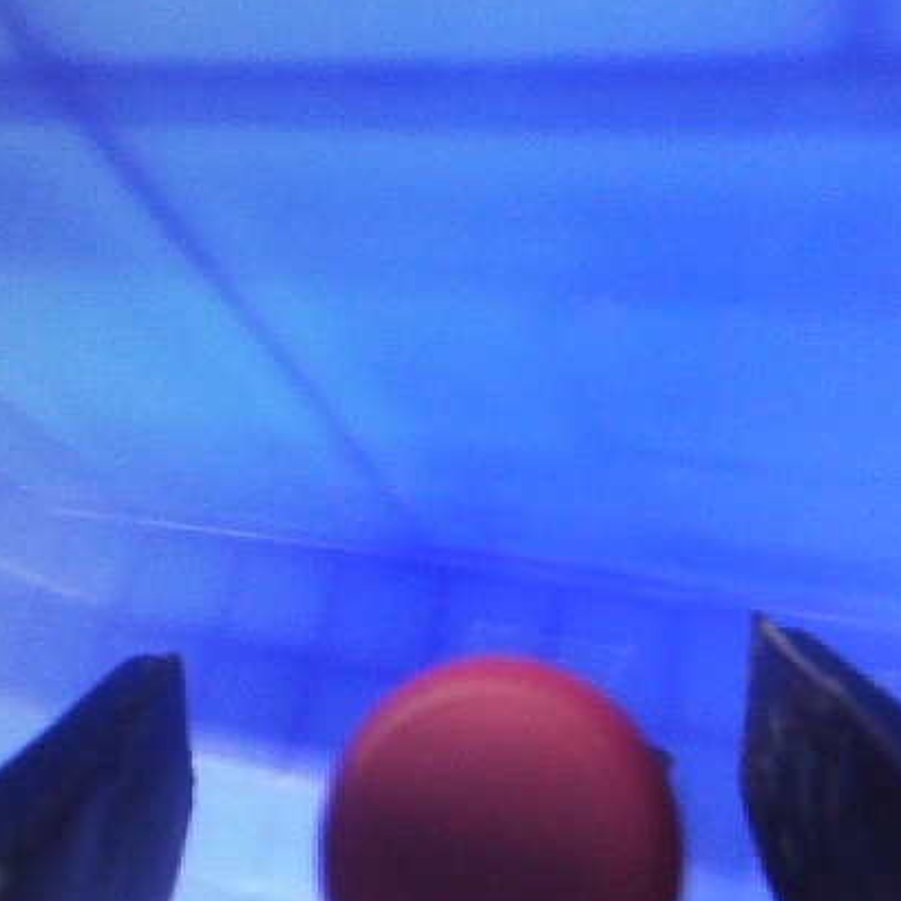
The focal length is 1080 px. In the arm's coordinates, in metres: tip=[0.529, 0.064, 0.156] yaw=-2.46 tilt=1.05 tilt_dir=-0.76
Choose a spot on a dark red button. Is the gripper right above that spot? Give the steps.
Dark red button: at (500, 822)
Going straight down, the gripper lands at: (465, 721)
Gap right in the image ≈ 0.004 m
Gap up in the image ≈ -0.011 m
Image right, in the arm's axes = (cos(yaw), sin(yaw)) = (cos(-2.46), sin(-2.46)) = (-0.777, -0.630)
Image up, in the arm's axes = (-sin(yaw), cos(yaw)) = (0.630, -0.777)
Move = gap right · image right + gap up · image up = 0.004 · (-0.777, -0.630) + (-0.011) · (0.630, -0.777) = (-0.010, 0.006) m
Target = tip + move = (0.529, 0.064) + (-0.010, 0.006) = (0.519, 0.070) m
Distance to move = √((-0.010)² + 0.006²) = 0.012 m
Lined up (within 0.02 m)? 0.012 < 0.02, so yes
